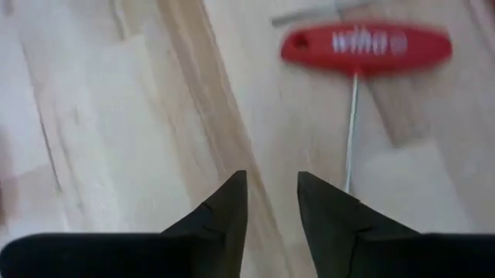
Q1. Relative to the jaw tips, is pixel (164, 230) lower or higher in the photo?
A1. lower

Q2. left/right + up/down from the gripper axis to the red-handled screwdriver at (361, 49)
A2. right 4.1cm; up 5.5cm

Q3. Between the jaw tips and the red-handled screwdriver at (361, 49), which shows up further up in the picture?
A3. the red-handled screwdriver at (361, 49)

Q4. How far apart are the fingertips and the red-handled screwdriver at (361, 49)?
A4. about 7.3cm

